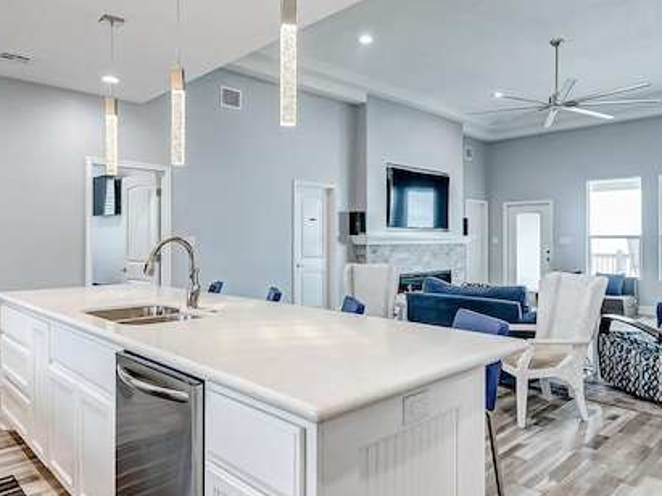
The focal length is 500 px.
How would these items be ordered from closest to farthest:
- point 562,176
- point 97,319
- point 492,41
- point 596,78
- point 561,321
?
point 97,319
point 561,321
point 492,41
point 596,78
point 562,176

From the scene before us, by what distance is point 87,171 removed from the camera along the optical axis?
15.8 feet

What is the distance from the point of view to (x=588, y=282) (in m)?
3.50

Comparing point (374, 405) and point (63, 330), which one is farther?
point (63, 330)

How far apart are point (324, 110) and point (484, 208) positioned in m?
4.73

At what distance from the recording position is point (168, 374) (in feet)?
5.19

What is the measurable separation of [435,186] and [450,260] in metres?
1.28

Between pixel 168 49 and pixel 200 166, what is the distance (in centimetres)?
193

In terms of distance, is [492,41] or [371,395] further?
[492,41]

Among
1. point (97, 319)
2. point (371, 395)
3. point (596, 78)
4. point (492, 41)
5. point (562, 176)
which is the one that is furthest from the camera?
point (562, 176)

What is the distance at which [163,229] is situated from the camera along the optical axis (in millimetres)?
5254

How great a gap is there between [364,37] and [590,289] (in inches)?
133

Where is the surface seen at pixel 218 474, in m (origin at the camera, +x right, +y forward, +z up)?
(-0.31, 1.41, -0.63)

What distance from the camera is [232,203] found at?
5.83 metres

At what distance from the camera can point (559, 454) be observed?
9.43ft

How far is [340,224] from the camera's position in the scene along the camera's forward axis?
22.9 ft

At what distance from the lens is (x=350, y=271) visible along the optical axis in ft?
18.5

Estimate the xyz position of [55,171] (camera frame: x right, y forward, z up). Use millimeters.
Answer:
(-2546, 4669, 712)

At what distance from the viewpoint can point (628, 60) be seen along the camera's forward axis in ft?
19.1

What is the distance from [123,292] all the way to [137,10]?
1797mm

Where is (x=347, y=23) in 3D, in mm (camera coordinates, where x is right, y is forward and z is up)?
(162, 4845, 2208)

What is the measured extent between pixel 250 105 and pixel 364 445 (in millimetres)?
5304

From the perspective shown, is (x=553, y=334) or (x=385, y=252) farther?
(x=385, y=252)
